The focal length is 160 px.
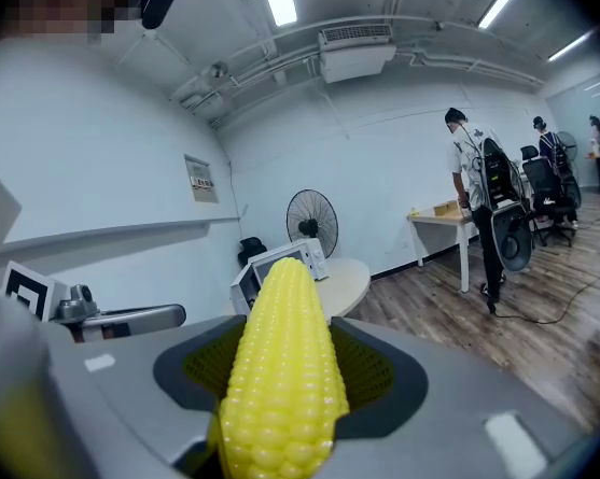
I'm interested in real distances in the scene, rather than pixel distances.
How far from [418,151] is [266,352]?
2816 mm

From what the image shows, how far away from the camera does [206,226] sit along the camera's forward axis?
1641 mm

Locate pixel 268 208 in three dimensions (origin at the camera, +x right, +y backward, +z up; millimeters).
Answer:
(-447, -2285, 451)

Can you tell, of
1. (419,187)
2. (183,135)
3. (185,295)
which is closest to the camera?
(185,295)

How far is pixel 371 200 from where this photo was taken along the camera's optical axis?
2.08 metres

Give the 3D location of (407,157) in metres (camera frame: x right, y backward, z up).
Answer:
(1.514, -1.924, 1.138)

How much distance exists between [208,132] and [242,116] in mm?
603

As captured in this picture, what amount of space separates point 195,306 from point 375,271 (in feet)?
7.36

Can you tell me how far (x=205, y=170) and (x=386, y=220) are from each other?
2.44 m

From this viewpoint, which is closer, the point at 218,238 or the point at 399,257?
the point at 218,238

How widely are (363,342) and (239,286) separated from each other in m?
0.53

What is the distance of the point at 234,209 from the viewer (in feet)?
7.13

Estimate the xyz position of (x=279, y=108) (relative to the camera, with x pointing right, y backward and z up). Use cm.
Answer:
(-28.5, -203.3, 196.3)

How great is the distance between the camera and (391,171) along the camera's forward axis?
198.7cm

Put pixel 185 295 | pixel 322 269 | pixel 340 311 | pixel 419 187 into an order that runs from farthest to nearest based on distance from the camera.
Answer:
pixel 419 187 > pixel 185 295 > pixel 322 269 > pixel 340 311

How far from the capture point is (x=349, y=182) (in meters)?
2.09

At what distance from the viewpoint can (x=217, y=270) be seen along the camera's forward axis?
5.427ft

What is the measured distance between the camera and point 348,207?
2134mm

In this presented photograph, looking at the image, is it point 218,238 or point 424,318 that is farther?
point 218,238

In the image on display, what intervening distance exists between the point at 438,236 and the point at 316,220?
1.87m

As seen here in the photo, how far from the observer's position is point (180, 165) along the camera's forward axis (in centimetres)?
130.4

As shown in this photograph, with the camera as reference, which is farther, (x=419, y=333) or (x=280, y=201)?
(x=280, y=201)

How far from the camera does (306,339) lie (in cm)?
8.4
